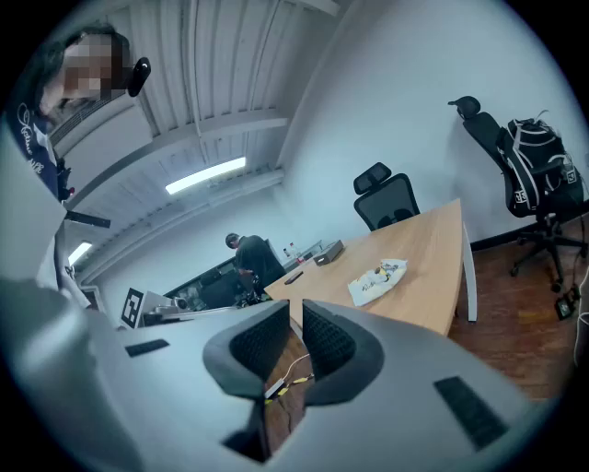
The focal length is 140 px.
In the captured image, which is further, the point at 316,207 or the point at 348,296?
the point at 316,207

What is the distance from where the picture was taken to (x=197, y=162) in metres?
2.027

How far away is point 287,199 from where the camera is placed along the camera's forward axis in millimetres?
3362

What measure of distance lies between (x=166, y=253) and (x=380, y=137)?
428.1 centimetres

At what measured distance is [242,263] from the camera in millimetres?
1667

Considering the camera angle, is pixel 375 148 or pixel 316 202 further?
pixel 316 202

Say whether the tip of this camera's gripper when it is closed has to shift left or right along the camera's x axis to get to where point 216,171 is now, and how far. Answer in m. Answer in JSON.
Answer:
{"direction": "left", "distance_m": 1.146}

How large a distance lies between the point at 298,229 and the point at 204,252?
7.351ft

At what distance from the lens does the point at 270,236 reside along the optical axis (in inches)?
125.64

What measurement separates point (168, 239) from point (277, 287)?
10.309 feet

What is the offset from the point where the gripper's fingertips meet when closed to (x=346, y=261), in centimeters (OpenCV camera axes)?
(28.3, 9.0, 59.9)

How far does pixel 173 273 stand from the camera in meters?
2.431

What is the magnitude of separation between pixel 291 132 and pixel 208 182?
1.678m

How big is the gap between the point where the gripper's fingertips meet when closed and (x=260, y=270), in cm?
162.1

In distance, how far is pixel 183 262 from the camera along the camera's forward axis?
2.550 meters

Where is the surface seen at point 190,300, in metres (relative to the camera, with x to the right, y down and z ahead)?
(-2.194, 1.410, 2.382)

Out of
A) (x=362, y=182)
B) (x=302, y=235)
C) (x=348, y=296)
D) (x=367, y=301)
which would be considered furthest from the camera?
(x=302, y=235)

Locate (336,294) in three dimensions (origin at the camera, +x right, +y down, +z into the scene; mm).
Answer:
(144, 207, 447)

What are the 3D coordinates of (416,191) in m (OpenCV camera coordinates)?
(1.273, -0.450, 1.143)

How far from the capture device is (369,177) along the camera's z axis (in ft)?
3.712

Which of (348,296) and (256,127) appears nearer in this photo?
(348,296)

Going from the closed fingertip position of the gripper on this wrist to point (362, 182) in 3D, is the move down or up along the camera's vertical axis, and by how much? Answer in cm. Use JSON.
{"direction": "up", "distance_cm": 54.1}

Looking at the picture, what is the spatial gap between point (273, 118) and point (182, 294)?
3785mm

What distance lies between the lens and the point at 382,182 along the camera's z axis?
107.0cm

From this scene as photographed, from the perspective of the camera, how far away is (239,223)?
3.067m

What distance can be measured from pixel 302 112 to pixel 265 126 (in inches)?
24.96

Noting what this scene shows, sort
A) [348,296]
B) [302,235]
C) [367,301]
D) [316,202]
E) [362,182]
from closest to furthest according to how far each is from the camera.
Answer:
[367,301], [348,296], [362,182], [316,202], [302,235]
